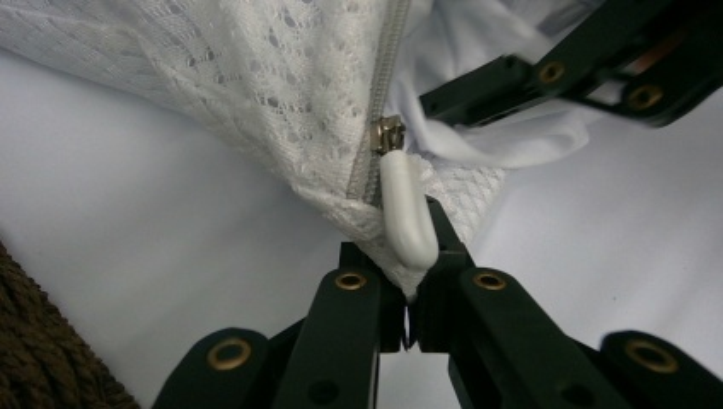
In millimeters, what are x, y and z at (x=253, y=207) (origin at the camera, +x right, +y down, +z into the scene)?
(-41, 1, 139)

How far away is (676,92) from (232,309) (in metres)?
0.143

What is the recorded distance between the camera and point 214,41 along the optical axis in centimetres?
9.1

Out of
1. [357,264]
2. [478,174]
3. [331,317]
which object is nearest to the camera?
[331,317]

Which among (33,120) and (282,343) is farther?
(33,120)

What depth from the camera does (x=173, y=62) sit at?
0.097 m

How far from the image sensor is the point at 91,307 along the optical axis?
0.390ft

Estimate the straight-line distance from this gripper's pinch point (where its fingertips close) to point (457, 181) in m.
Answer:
0.040

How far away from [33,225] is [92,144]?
0.109ft

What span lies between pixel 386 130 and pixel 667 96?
74 millimetres

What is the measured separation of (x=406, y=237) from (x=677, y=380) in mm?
42

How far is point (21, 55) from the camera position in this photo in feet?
0.451

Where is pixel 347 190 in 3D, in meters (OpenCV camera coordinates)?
(-0.003, -0.003, 0.079)

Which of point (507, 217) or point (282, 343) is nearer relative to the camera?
point (282, 343)

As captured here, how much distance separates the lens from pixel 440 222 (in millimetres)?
86

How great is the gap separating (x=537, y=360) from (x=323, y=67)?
0.220ft

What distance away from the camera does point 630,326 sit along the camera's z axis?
0.155 meters

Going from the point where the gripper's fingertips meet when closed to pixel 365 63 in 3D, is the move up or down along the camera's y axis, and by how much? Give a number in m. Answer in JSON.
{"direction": "up", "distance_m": 0.037}

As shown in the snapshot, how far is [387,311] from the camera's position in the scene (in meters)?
0.073

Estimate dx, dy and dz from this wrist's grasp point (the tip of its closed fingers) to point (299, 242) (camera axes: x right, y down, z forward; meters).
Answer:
(-0.033, 0.007, 0.025)

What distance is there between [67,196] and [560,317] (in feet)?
0.625

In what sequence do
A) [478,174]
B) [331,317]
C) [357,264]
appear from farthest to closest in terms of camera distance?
[478,174] > [357,264] > [331,317]

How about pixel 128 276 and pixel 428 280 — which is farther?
pixel 128 276

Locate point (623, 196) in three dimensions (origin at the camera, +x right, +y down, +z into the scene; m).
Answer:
(0.125, -0.004, 0.175)

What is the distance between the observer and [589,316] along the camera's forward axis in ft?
0.501

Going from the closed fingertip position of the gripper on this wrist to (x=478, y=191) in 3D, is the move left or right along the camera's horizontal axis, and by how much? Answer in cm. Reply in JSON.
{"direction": "right", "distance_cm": 3.5}

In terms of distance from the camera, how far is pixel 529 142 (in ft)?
0.508
